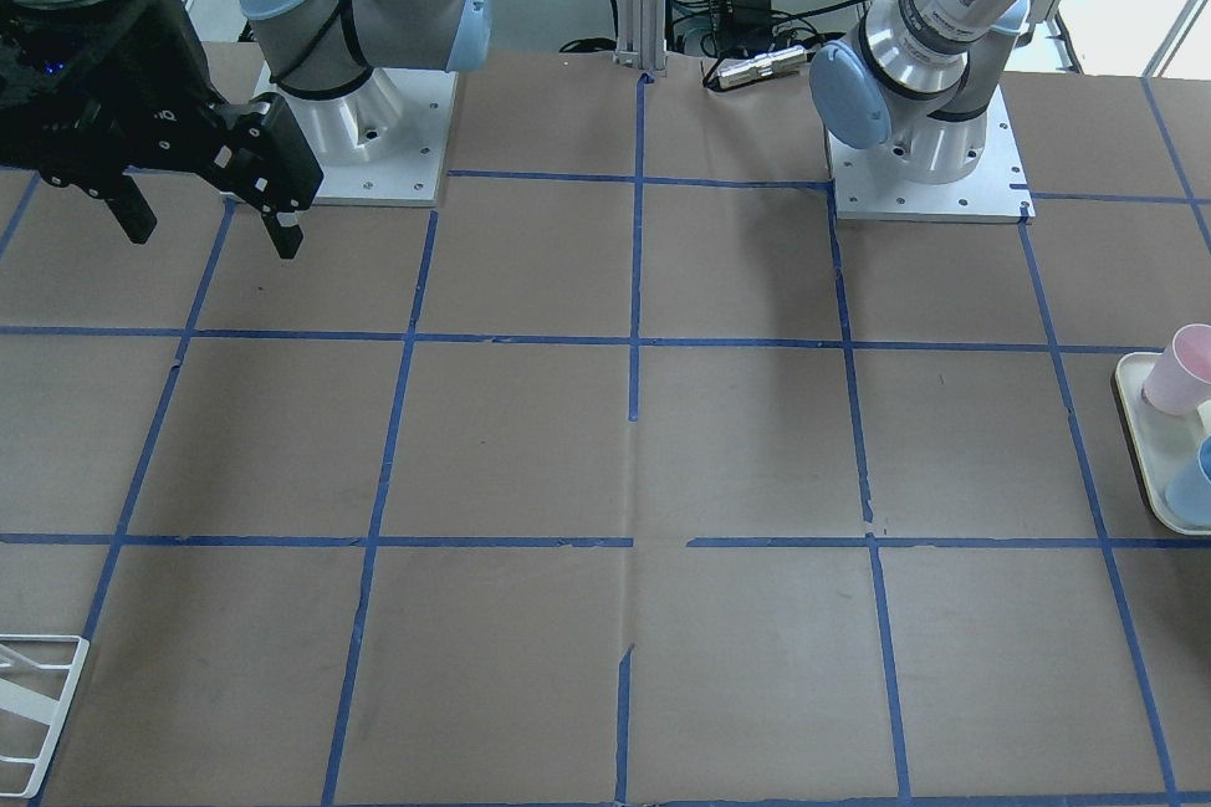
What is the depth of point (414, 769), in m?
0.742
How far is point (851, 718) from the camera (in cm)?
77.7
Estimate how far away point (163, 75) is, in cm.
41.7
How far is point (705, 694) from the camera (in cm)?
78.1
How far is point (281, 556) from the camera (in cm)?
82.7
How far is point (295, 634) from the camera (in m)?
0.795
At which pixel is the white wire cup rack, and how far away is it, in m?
(10, 698), 0.691 m
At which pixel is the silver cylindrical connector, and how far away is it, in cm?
(759, 66), 117.9 cm
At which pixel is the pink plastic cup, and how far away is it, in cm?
(1199, 359), 93.7 cm
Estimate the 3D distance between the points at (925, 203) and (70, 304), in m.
0.997
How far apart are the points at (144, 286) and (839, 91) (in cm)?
80.3
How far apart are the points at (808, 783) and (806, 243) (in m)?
0.609
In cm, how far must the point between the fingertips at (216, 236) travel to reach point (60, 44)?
15.9
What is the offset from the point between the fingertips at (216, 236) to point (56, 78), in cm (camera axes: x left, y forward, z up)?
-3.0, -17.4, 3.0
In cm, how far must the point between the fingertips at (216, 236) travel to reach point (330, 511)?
38.7
